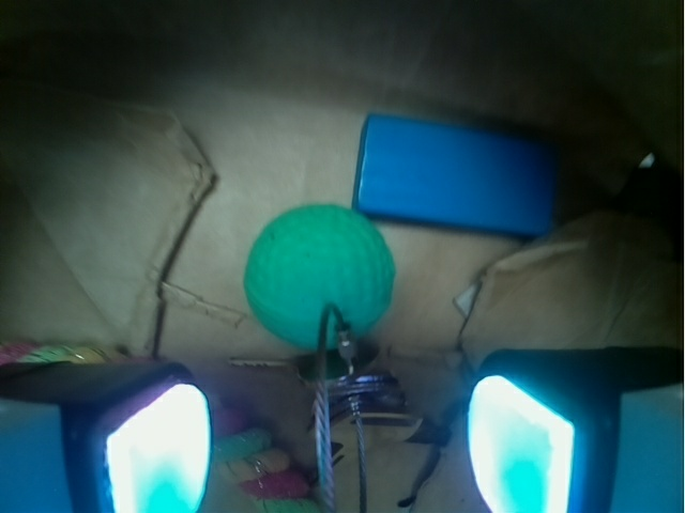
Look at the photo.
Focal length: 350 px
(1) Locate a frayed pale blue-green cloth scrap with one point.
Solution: I don't see the frayed pale blue-green cloth scrap anywhere in the frame.
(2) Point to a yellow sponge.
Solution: I can't answer that: there isn't a yellow sponge in the photo.
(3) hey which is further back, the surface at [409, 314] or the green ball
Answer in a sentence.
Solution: Of the surface at [409, 314] and the green ball, the one sitting further away is the surface at [409, 314].
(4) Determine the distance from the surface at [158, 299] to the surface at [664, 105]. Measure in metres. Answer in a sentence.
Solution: The straight-line distance between the surface at [158, 299] and the surface at [664, 105] is 0.138 metres.
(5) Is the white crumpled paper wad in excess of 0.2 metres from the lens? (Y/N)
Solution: The camera can't see the white crumpled paper wad from here.
